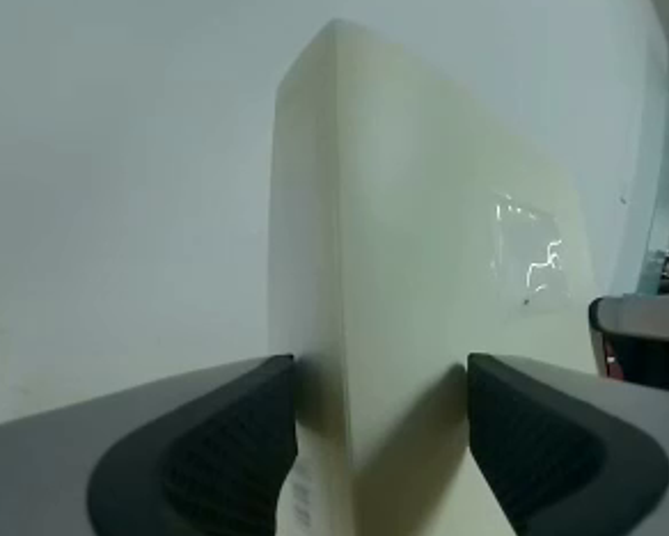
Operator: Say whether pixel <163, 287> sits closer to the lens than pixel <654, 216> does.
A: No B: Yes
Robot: B
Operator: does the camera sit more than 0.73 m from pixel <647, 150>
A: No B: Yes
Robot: B
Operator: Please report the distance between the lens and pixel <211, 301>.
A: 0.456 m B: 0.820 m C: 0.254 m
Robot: A
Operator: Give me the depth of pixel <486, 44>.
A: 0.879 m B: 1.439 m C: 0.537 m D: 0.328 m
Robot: C
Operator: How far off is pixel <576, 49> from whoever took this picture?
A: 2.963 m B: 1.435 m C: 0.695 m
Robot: C
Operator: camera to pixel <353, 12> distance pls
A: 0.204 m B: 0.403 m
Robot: B
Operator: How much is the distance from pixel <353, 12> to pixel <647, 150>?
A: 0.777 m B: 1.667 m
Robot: B
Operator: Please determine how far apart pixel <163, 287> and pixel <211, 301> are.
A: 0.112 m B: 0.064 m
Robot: B
